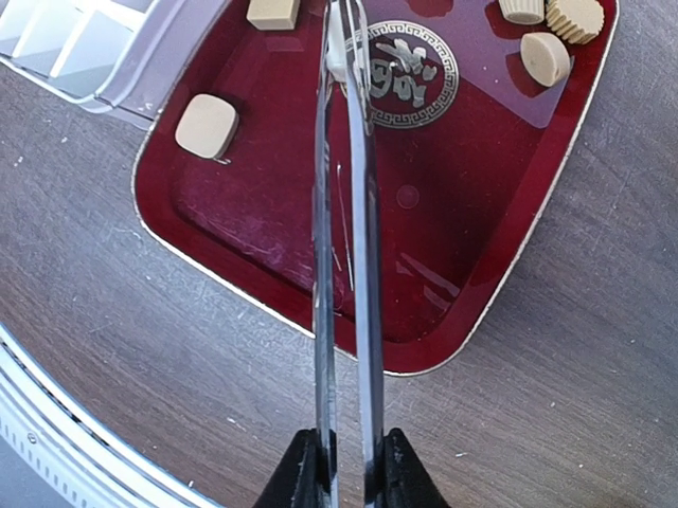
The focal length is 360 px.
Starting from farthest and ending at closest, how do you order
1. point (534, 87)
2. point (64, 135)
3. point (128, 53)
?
point (64, 135), point (534, 87), point (128, 53)

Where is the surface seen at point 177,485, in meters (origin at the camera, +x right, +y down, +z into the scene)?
(-0.110, 0.154, 0.184)

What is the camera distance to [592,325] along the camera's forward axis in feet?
0.51

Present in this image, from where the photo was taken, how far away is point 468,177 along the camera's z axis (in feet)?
0.50

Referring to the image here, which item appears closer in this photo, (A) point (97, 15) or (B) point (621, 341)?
(A) point (97, 15)

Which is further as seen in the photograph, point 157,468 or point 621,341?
point 157,468

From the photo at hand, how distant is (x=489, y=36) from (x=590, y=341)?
164 mm

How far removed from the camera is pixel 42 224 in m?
0.17

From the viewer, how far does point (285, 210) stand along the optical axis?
0.16 meters

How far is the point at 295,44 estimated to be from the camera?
0.15 meters

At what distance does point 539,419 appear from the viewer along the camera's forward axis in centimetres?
16.3

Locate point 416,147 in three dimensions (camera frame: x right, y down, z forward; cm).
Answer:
(3.2, -4.6, 15.2)

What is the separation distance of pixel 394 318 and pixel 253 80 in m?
0.13

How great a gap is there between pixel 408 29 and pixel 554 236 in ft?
0.40

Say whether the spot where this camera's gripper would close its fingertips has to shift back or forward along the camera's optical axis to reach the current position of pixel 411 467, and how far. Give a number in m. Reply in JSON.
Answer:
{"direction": "back", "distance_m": 0.023}

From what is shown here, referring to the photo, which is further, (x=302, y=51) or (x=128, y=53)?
(x=302, y=51)

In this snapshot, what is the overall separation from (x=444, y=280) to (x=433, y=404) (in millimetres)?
64

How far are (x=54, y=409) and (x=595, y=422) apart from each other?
0.37 metres

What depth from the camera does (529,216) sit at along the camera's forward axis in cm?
13.6

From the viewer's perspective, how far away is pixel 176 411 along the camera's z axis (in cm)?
17.7

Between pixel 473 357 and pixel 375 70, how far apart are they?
0.14 m

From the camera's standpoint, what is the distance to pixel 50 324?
0.590ft

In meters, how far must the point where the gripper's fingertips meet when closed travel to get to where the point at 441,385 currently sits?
0.09

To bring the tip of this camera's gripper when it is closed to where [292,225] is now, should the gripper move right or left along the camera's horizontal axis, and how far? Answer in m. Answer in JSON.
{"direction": "left", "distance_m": 0.024}

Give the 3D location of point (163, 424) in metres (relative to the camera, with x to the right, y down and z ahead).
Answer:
(-0.108, 0.104, 0.179)

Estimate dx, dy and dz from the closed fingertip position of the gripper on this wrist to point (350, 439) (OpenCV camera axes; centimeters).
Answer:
(0.1, 4.4, 7.9)

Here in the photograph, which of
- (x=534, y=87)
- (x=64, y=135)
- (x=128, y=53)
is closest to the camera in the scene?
(x=128, y=53)
